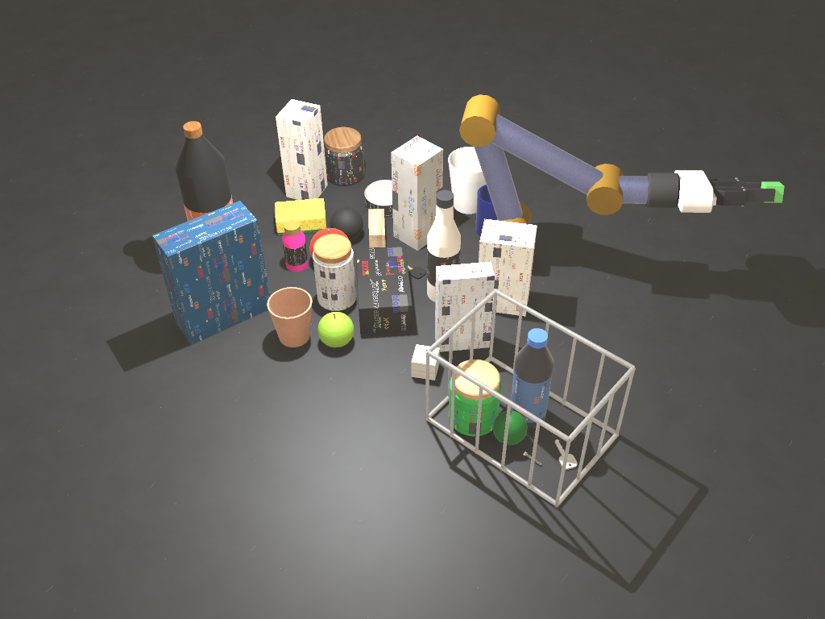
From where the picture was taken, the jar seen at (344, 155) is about 1.88 metres away.
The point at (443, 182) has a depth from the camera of 1.95 metres.
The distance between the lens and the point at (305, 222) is 1.81 metres.
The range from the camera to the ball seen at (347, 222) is 1.77 metres.
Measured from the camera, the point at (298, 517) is 1.37 metres away.
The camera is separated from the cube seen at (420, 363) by 1.53 metres.
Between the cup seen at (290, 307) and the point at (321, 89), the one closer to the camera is the cup seen at (290, 307).
